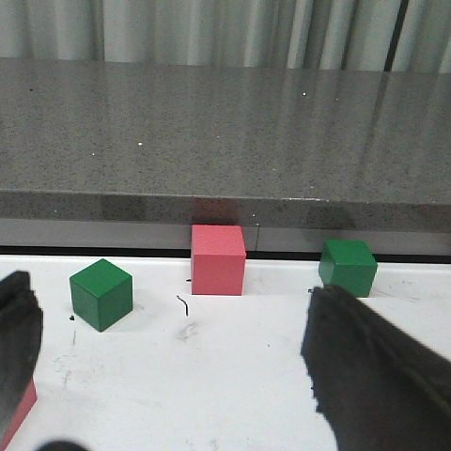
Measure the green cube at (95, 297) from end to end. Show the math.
True size ≈ 7.2 cm
Edge pixels: (75, 312), (128, 273)
Apparent size = √((128 - 75)² + (312 - 273)²) = 66 px
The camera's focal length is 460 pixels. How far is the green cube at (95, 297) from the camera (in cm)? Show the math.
Depth = focal length × true size / apparent size = 460 × 7.2 / 66 = 50.2 cm
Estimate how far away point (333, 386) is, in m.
0.100
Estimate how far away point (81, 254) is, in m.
0.604
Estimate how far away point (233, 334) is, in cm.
48.9
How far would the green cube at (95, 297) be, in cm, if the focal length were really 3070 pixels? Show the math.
Depth = focal length × true size / apparent size = 3070 × 7.2 / 66 = 334.9 cm
